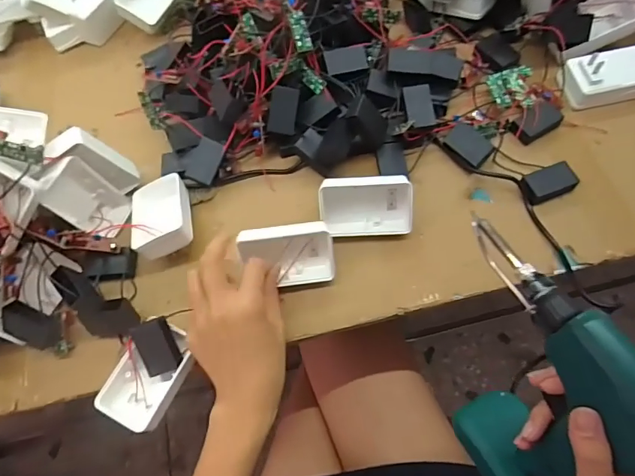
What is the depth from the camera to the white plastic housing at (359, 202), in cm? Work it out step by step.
Edges: (318, 208), (412, 205)
Real size across the view: about 9.5 cm
Size in pixels = sqrt((412 - 318)^2 + (208 - 205)^2) = 94 px
Focal length: about 450 px
Distance from the camera = focal length * real size / size in pixels = 450 * 9.5 / 94 = 45.5 cm
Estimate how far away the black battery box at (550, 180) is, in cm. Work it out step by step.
Edges: (525, 193), (575, 173)
Real size across the view: about 5.5 cm
Size in pixels = sqrt((575 - 525)^2 + (193 - 173)^2) = 54 px
Distance from the camera = focal length * real size / size in pixels = 450 * 5.5 / 54 = 45.8 cm
